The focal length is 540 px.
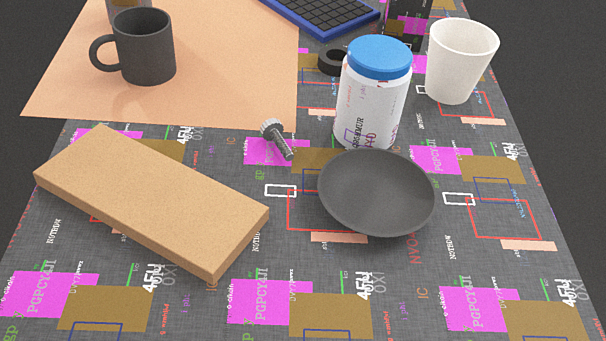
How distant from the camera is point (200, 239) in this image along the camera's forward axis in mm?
529

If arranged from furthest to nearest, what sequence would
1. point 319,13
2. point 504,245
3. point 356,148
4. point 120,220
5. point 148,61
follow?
1. point 319,13
2. point 148,61
3. point 356,148
4. point 504,245
5. point 120,220

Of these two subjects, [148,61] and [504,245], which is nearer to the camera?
[504,245]

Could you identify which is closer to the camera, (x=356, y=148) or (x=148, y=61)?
(x=356, y=148)

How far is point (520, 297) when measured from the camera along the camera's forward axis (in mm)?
533

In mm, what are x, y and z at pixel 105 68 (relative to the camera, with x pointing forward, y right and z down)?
(703, -259, -133)

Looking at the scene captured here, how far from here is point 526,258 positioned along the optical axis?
56.7 centimetres

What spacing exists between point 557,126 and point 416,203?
1.554m

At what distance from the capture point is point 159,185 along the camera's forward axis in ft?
1.882

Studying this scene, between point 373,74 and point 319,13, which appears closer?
point 373,74

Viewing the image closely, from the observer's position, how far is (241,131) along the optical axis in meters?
0.674

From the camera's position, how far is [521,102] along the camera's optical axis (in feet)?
6.595

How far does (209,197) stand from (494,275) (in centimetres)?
30.5

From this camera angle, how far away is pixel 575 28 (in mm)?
2430

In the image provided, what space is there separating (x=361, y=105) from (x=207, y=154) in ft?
0.625

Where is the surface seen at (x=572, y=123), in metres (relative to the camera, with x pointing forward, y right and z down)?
(1.944, 0.975, -0.170)

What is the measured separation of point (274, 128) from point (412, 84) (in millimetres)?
237

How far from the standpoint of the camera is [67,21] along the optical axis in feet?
7.124

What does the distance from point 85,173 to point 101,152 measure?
3.4cm

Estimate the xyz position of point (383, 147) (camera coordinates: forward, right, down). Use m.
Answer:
(0.654, 0.098, -0.028)

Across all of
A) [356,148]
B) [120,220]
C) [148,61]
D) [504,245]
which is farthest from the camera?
[148,61]

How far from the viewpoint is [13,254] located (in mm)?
525

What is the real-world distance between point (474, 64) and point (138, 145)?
426 mm
